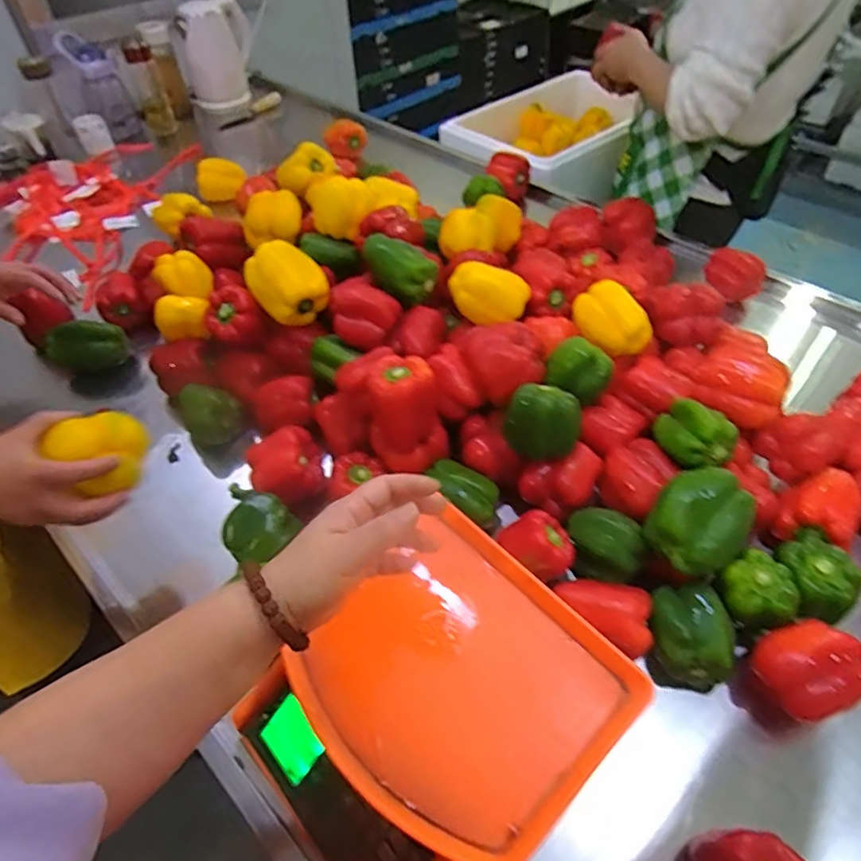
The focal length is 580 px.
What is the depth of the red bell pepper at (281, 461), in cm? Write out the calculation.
Endpoints: (289, 426), (290, 506)
Real span ≈ 9.8 cm
Apparent span = √((290 − 289)² + (506 − 426)²) = 80 px
Depth = focal length × real span / apparent span = 580 × 9.8 / 80 = 71.0 cm
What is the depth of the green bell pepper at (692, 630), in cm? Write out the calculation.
Endpoints: (696, 583), (696, 691)
Real span ≈ 10.8 cm
Apparent span = 691 − 583 = 108 px
Depth = focal length × real span / apparent span = 580 × 10.8 / 108 = 58.0 cm
